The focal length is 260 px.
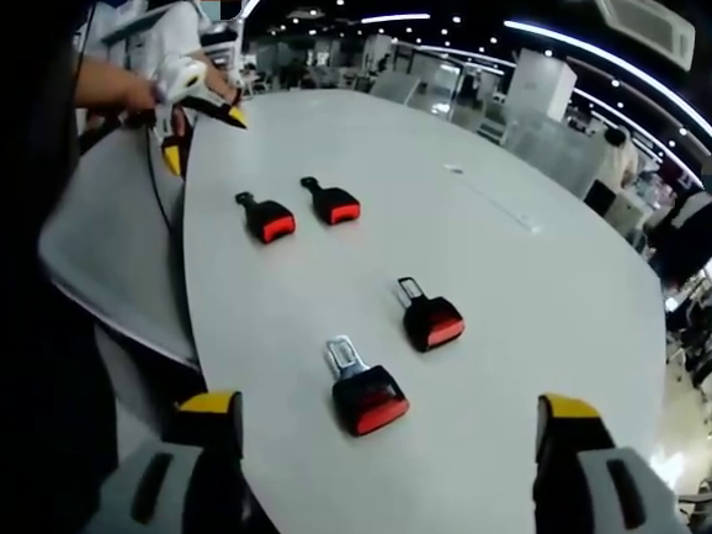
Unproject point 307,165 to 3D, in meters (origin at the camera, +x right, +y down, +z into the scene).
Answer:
(-0.103, -0.209, 0.507)

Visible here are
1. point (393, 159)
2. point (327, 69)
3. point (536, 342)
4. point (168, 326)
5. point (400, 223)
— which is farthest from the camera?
point (327, 69)

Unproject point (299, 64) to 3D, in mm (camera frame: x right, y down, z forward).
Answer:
(-1194, -3984, 3915)

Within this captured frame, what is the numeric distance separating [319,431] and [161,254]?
0.298m

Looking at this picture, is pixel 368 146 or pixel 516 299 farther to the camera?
pixel 368 146

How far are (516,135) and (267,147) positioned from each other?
1.069m

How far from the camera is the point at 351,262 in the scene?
317mm

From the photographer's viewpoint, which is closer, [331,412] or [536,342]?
[331,412]

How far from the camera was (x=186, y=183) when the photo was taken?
0.441 metres

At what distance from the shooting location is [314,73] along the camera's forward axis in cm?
408.9

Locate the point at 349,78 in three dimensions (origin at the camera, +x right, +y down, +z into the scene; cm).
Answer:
(-22.3, -378.5, 423.7)

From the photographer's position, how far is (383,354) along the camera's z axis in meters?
0.234

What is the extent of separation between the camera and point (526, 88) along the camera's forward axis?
325.6cm

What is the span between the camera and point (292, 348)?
0.228 metres

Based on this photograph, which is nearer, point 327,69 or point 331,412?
point 331,412

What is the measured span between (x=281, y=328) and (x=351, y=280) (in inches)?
3.83

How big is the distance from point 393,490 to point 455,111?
561.0cm

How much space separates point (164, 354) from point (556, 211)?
2.801 feet

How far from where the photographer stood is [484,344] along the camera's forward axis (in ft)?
0.815

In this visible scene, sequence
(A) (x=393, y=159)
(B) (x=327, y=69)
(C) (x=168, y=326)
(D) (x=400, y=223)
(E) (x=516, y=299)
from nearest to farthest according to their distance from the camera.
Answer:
1. (C) (x=168, y=326)
2. (E) (x=516, y=299)
3. (D) (x=400, y=223)
4. (A) (x=393, y=159)
5. (B) (x=327, y=69)

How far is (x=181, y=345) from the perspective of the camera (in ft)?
0.680

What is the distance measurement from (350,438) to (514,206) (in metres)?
0.566

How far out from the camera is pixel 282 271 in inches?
11.58
